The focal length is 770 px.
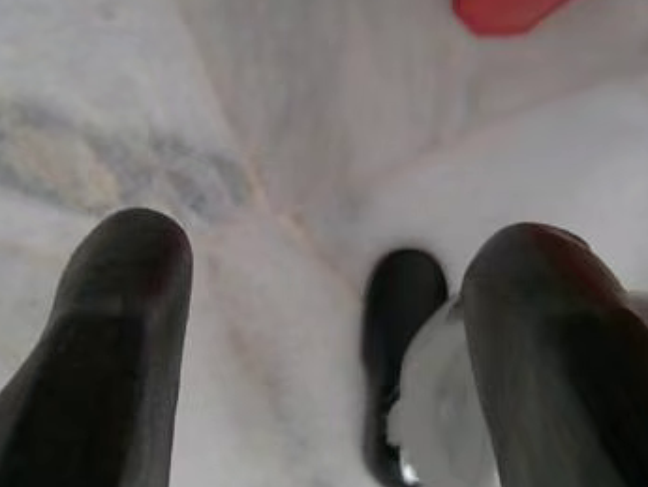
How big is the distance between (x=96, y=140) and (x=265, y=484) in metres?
0.322

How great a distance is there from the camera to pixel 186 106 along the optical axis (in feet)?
2.057

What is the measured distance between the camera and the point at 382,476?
63.8cm

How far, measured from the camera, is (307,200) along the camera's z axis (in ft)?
2.082

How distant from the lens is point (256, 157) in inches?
24.86

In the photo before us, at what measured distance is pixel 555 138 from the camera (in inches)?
25.44

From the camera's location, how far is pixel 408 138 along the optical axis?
25.12 inches

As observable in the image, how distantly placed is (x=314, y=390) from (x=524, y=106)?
29.5cm

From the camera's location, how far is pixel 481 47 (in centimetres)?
63.9

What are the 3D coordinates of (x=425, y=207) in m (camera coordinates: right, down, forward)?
(0.083, -0.030, 0.641)

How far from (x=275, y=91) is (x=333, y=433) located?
291 mm

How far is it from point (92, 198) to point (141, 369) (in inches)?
23.19

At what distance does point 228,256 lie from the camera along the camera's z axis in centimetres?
63.2

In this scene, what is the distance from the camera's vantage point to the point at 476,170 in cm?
64.2

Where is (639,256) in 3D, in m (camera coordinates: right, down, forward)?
(0.264, 0.011, 0.656)

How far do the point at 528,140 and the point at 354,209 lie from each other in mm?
157

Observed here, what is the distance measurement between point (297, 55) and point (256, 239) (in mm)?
158

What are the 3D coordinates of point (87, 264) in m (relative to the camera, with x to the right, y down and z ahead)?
(-0.027, 0.002, 0.085)
